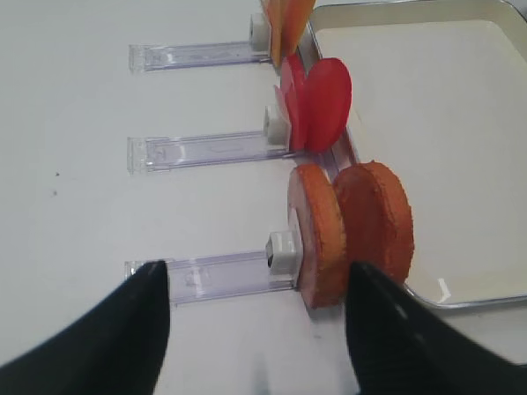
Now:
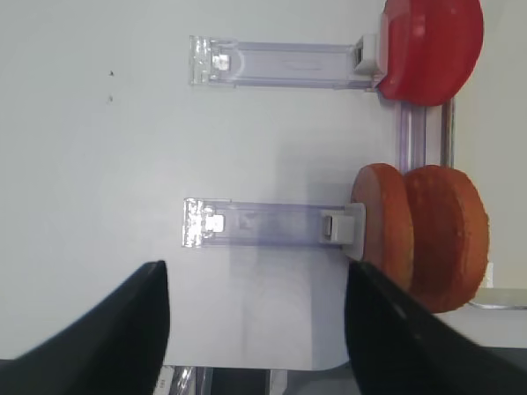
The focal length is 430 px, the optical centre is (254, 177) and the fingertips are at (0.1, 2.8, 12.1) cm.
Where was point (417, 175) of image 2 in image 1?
[339, 179]
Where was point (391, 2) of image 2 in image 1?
[283, 84]
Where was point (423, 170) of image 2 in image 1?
[342, 173]
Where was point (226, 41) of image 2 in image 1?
[159, 139]
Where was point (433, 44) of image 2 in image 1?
[315, 97]
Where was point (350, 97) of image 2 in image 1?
[272, 165]
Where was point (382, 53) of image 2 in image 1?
[282, 111]
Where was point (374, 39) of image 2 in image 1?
[275, 106]
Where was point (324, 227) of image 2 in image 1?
[267, 255]
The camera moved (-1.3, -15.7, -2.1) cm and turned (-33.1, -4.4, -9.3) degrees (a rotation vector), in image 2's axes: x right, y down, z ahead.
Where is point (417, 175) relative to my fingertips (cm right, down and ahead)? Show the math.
In image 1: (339, 179)
Lens distortion: small
Without the rotation = (339, 179) rotated by (33.1, 4.4, 9.3) degrees = (415, -81)
Disparity in y = -81 − 175 = -256 px
Pixels from centre = -81 − 177 = -258 px
Depth = (focal length × move down − pixels from centre × move ahead) / disparity = (430 × (-15.7) − (-258) × (-2.1)) / (-256) = (-6751 − 541.8) / (-256) = -7292.8 / (-256) = 28.5 cm
Right of the camera = (x − centre x) × depth / focal length = (417 − 254) × 28.5 / 430 = 10.8 cm
Down from the camera = (y − centre y) × depth / focal length = (175 − 177) × 28.5 / 430 = -0.1 cm
From the fingertips = (right, down, depth) − fingertips = (10.8, -0.1, 28.5) − (0.1, 2.8, 12.1) = (10.7, -2.9, 16.4) cm
Between the fingers? no
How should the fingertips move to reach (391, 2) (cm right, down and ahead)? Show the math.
In image 1: (283, 84)
Lens distortion: small
Without the rotation = (283, 84) rotated by (33.1, 4.4, 9.3) degrees = (382, -246)
Disparity in y = -246 − 2 = -248 px
Pixels from centre = -246 − 177 = -423 px
Depth = (focal length × move down − pixels from centre × move ahead) / disparity = (430 × (-15.7) − (-423) × (-2.1)) / (-248) = (-6751 − 888.3) / (-248) = -7639.3 / (-248) = 30.8 cm
Right of the camera ≈ 9.7 cm
Down from the camera ≈ -12.4 cm
From the fingertips = (right, down, depth) − fingertips = (9.7, -12.4, 30.8) − (0.1, 2.8, 12.1) = (9.6, -15.2, 18.7) cm
Between the fingers? no
